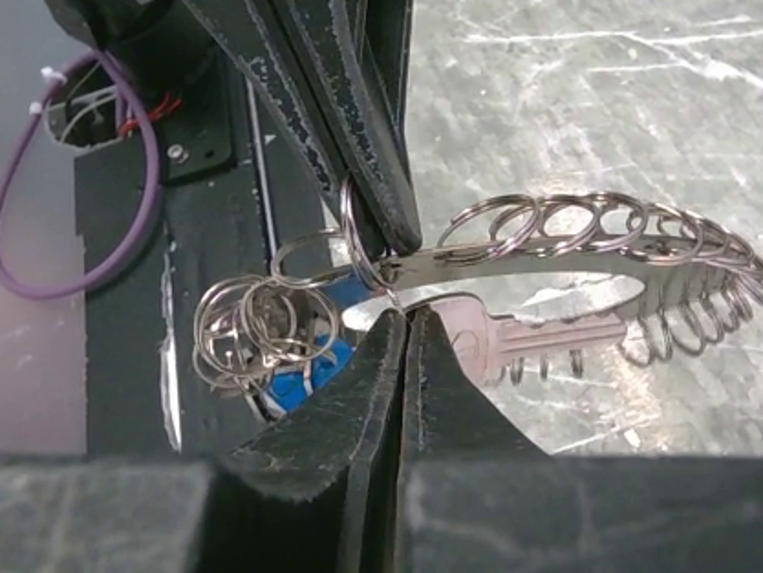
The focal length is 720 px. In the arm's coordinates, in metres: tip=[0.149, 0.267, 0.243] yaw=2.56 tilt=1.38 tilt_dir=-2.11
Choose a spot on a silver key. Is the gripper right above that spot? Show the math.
Silver key: at (487, 341)
Spot straight below the gripper: (513, 499)
Gap right in the image ≈ 0.015 m (as if seen from straight overhead; perspective puts the point's pixel left of the landing spot)
Gap up in the image ≈ -0.001 m
Image right, in the arm's axes = (cos(yaw), sin(yaw)) = (cos(2.56), sin(2.56)) = (-0.836, 0.549)
Image up, in the arm's axes = (-sin(yaw), cos(yaw)) = (-0.549, -0.836)
Move = gap right * image right + gap up * image up = 0.015 * (-0.836, 0.549) + (-0.001) * (-0.549, -0.836) = (-0.012, 0.009) m
Goal = tip + move = (0.149, 0.267) + (-0.012, 0.009) = (0.137, 0.276) m
Length of the move = sqrt((-0.012)^2 + 0.009^2) = 0.015 m
Lined up (within 0.02 m)? 0.015 < 0.02, so yes
